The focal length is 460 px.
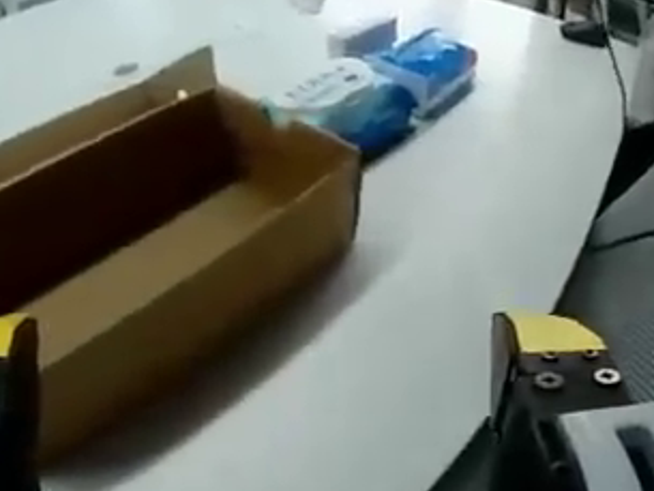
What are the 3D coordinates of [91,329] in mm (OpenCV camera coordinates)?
(-161, 67, 289)

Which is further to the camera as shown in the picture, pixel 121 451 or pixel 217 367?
pixel 217 367

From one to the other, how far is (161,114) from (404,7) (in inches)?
24.18

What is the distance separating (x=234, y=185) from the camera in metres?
0.402

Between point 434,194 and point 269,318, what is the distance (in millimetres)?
189

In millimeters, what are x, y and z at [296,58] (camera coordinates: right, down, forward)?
(-39, -257, 593)

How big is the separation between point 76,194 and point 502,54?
61.1cm

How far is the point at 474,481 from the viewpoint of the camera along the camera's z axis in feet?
0.774

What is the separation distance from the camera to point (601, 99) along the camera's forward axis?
1.744 feet

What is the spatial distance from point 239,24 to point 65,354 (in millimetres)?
661

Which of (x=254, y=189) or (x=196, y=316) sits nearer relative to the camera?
(x=196, y=316)

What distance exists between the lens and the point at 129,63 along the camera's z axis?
0.580 m

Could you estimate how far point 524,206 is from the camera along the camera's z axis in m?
0.391

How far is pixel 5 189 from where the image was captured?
25.4cm

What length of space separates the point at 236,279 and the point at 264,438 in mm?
99

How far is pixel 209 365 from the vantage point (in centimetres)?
28.1

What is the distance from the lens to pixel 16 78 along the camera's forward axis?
1.812 ft

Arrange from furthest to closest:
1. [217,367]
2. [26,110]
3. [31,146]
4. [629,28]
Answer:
[629,28]
[26,110]
[31,146]
[217,367]

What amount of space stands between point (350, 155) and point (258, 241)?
9.3 centimetres

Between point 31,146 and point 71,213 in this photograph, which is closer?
point 71,213

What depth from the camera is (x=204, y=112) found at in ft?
1.176

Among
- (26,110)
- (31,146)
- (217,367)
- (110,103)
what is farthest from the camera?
(26,110)

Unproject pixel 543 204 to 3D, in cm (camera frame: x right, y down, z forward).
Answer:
(20.4, -2.6, 39.4)
